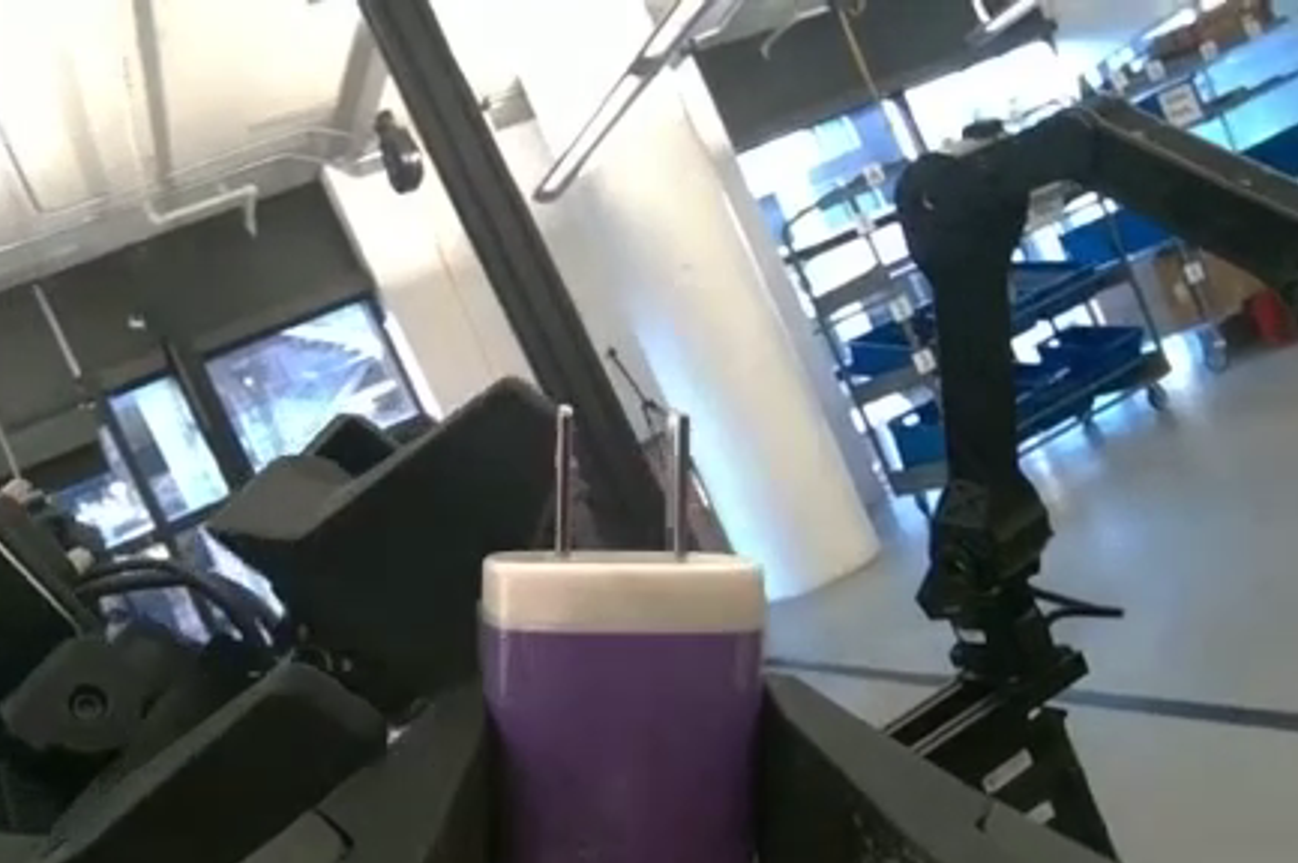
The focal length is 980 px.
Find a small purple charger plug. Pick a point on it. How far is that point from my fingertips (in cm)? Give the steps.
Where the fingertips would meet: at (627, 718), depth ~ 11.0 cm
Small purple charger plug: at (619, 744), depth ~ 9.7 cm
Ahead = object depth - fingertip depth = 9.7 - 11.0 = -1.3 cm
Right of the fingertips ~ -0.2 cm
Down from the fingertips ~ 0.1 cm
Total distance = sqrt(ahead**2 + right**2 + down**2) = sqrt((-1.3)**2 + (-0.2)**2 + 0.1**2) = 1.3 cm
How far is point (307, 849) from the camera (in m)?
0.07
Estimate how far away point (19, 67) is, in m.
2.99
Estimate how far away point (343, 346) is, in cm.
466.0
